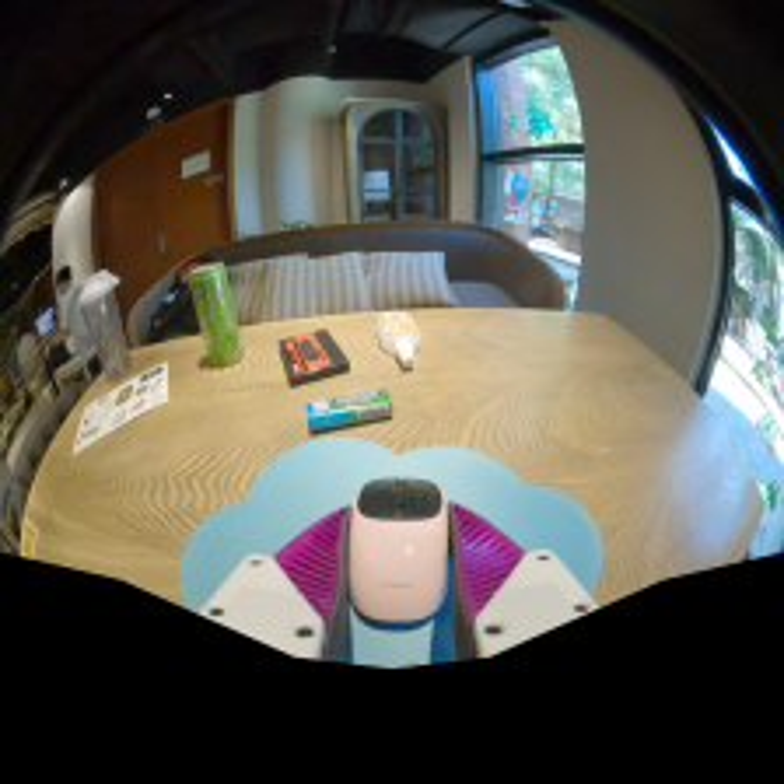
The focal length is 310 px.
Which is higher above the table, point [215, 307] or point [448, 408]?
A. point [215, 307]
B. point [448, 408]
A
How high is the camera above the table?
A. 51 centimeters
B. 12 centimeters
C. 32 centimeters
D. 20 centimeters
D
